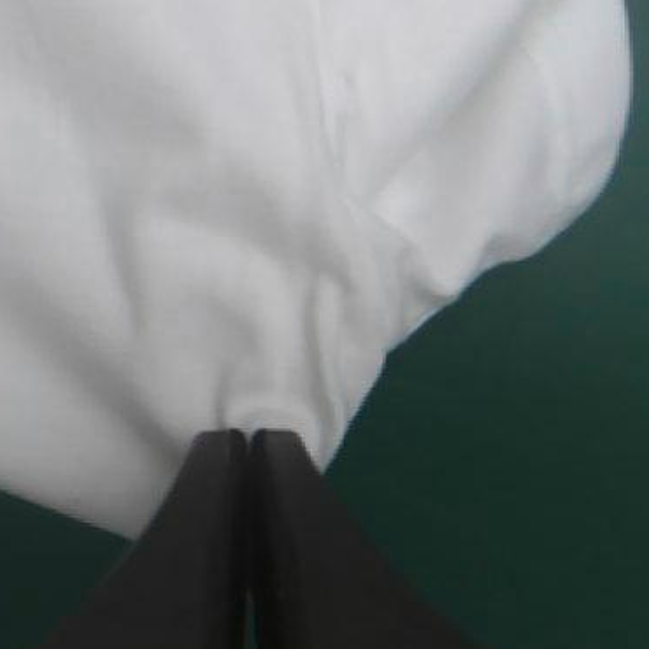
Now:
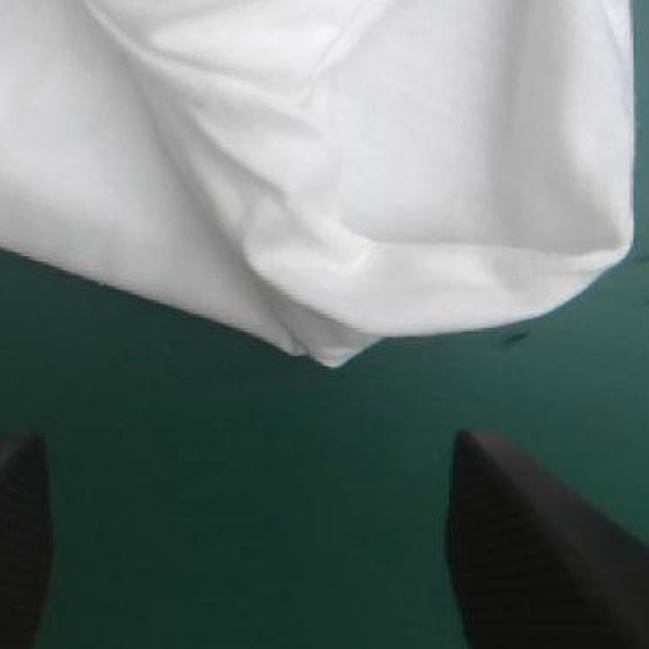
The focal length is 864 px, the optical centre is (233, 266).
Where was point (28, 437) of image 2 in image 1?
on the gripper
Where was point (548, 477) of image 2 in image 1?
on the gripper
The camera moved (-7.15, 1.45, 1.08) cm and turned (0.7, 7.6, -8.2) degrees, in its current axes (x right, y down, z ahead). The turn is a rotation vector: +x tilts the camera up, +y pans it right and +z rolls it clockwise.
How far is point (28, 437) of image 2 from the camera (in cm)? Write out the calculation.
Same point in image 1: it moves with the camera, so can't triangulate
Depth ≈ 11.6 cm
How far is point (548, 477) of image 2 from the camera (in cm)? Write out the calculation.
Same point in image 1: it moves with the camera, so can't triangulate
Depth ≈ 10.4 cm
